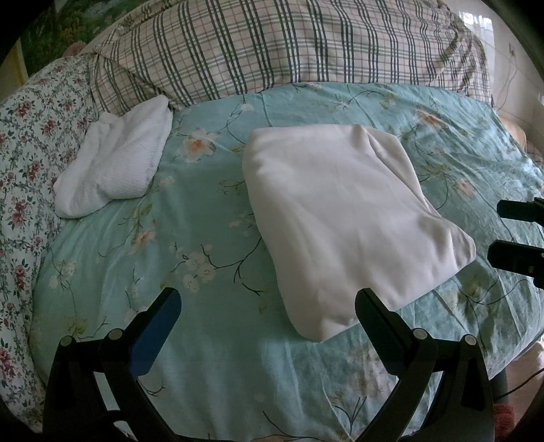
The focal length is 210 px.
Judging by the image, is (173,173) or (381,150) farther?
(173,173)

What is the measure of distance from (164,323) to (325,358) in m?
0.171

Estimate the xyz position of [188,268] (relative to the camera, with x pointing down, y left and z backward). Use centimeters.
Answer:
(5.6, 10.9, -27.2)

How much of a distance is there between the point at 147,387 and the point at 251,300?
0.185 meters

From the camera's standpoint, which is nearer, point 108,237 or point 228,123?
point 108,237

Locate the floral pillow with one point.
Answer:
[27, 136]

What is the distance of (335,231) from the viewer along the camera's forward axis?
218 mm

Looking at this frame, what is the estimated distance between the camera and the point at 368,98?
46.1 cm

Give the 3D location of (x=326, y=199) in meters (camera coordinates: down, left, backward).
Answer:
(-0.034, -0.069, -0.241)

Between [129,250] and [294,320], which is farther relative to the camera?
[129,250]

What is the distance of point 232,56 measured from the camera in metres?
0.422

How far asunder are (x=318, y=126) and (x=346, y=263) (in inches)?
8.92

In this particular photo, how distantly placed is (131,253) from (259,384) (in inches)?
11.16

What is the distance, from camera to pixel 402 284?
0.180 meters

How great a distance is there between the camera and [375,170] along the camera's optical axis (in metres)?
0.268

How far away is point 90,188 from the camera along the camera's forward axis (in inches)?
13.70

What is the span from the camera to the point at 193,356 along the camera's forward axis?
7.87 inches

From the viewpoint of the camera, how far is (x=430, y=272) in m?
0.182

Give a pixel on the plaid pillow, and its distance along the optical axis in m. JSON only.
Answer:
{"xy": [289, 47], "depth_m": 0.406}
